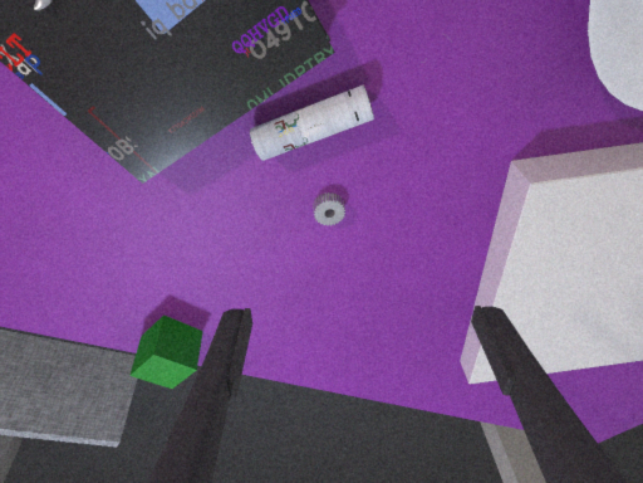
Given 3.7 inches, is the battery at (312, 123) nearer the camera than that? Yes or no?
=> no
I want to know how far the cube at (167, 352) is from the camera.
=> approx. 12.0 inches
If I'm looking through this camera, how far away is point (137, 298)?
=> approx. 12.1 inches
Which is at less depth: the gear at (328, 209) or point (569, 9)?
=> point (569, 9)
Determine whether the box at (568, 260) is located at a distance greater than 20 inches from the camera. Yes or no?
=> no
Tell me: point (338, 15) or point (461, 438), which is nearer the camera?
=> point (338, 15)
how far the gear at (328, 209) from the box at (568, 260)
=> approx. 6.9 inches
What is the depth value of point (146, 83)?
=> approx. 7.2 inches
